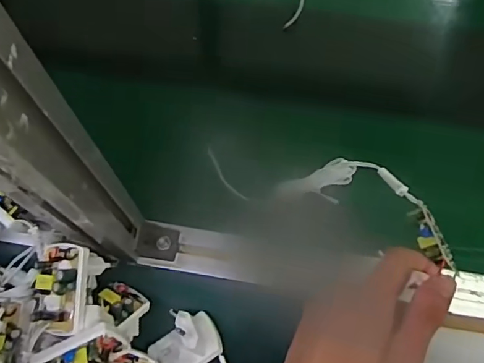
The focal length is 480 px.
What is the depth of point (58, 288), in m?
0.327
